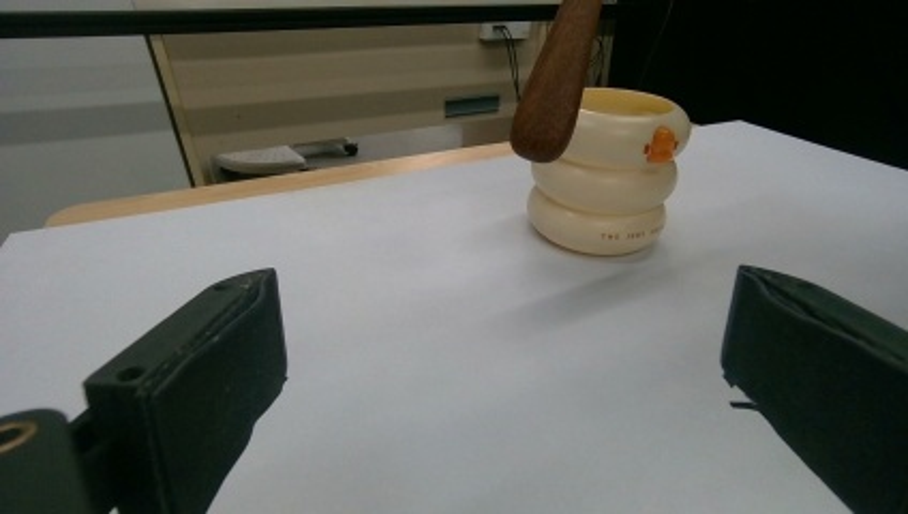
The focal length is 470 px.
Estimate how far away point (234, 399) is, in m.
0.072
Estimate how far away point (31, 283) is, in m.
0.295
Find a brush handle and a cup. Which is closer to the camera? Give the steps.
Brush handle: at (553, 80), depth ≈ 21.8 cm
Cup: at (609, 176), depth ≈ 29.9 cm
Depths: 21.8 < 29.9
Closer to the camera: brush handle
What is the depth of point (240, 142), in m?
1.344
